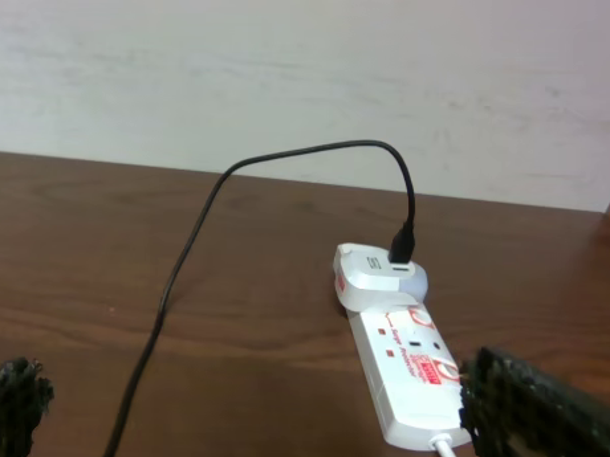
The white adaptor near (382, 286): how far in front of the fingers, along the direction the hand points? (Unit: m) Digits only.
0.212
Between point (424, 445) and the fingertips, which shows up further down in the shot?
point (424, 445)
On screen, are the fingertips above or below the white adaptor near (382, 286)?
below
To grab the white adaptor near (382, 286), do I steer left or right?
right
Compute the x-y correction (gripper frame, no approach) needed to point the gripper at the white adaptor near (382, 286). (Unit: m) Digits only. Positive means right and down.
[0.105, 0.101]
